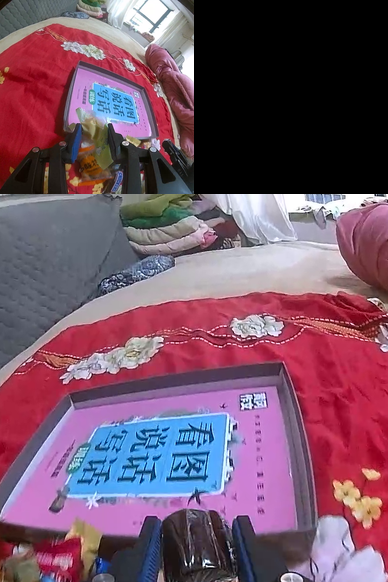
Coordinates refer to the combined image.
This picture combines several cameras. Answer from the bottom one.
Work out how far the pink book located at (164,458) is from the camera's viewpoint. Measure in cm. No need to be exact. 28
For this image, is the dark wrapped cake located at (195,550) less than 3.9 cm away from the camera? no
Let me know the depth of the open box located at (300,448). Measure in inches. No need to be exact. 9
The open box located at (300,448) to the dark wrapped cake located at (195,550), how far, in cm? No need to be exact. 16
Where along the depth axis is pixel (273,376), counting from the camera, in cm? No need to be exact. 34
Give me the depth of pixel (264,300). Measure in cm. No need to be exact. 60
